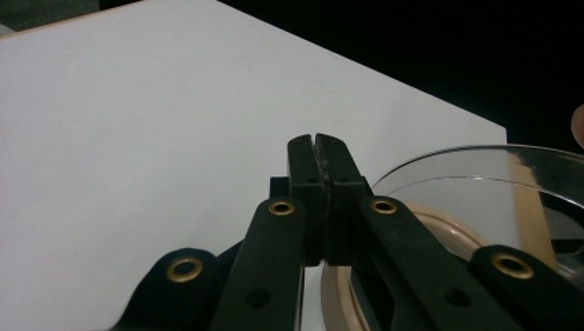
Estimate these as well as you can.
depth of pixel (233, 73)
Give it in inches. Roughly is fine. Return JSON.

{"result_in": 13}

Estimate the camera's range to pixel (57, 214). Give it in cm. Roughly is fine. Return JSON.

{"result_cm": 18}

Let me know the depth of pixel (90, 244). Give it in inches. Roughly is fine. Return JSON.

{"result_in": 7}

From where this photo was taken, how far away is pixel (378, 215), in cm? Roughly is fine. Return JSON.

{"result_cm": 7}

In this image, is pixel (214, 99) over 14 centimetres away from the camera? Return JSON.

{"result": true}

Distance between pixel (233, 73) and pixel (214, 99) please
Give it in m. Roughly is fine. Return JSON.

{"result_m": 0.06}

